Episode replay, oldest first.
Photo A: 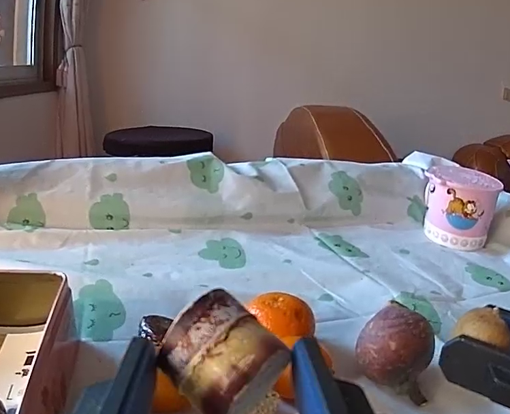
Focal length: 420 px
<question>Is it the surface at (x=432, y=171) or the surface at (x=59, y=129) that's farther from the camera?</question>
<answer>The surface at (x=59, y=129).</answer>
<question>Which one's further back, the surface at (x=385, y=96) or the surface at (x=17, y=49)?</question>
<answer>The surface at (x=385, y=96).</answer>
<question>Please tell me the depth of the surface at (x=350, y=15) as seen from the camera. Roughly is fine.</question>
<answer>8 feet.</answer>
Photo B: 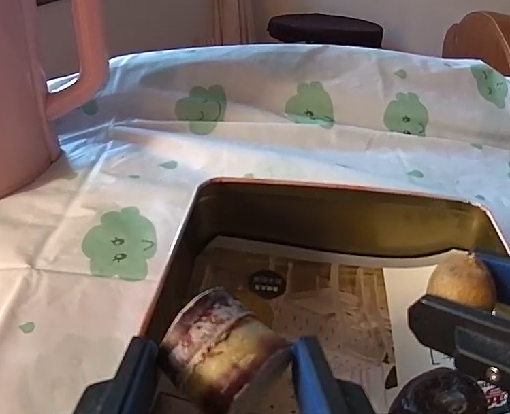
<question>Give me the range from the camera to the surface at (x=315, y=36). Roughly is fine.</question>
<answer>6 feet.</answer>
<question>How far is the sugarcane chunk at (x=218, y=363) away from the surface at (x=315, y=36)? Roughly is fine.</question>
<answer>7 feet.</answer>
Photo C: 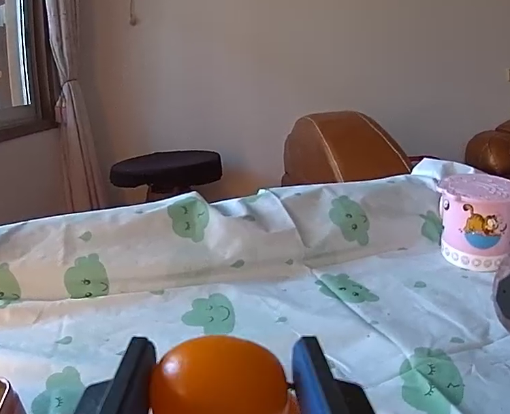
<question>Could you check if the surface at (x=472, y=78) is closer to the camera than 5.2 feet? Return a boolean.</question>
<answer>False</answer>
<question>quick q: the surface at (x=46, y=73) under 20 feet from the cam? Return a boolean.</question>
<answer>True</answer>
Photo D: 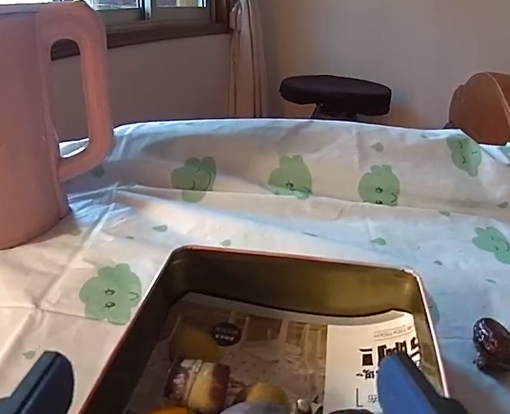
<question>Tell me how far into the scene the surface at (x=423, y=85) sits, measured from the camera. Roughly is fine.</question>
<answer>8 feet.</answer>
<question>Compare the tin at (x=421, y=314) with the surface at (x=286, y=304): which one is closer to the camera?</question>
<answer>The tin at (x=421, y=314).</answer>
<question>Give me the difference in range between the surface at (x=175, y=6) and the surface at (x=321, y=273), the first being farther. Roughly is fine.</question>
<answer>5 feet.</answer>
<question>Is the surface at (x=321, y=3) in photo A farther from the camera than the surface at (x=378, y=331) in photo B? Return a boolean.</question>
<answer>True</answer>
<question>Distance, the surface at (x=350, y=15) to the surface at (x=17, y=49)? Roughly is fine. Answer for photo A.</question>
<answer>6 feet.</answer>
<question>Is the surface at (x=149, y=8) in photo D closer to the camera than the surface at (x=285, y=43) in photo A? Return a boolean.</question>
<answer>True</answer>
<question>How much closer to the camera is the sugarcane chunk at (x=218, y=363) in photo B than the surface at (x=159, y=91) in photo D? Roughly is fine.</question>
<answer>5 feet.</answer>
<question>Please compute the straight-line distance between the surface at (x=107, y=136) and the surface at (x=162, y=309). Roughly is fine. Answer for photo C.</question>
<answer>8 feet.</answer>
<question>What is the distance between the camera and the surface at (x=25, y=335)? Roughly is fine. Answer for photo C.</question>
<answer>1 foot.</answer>
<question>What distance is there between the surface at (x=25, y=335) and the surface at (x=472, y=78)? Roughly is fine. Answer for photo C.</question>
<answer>9 feet.</answer>
